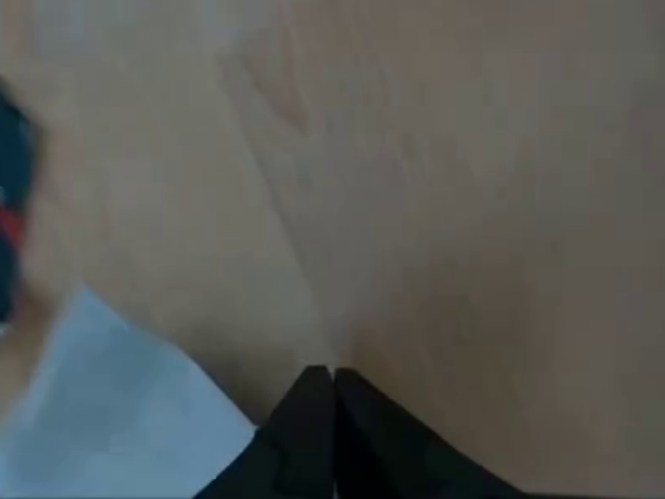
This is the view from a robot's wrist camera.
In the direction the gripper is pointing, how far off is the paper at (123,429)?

0.7 in

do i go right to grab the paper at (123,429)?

no

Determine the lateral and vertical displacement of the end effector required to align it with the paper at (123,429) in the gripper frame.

2.0 in left, 0.8 in down

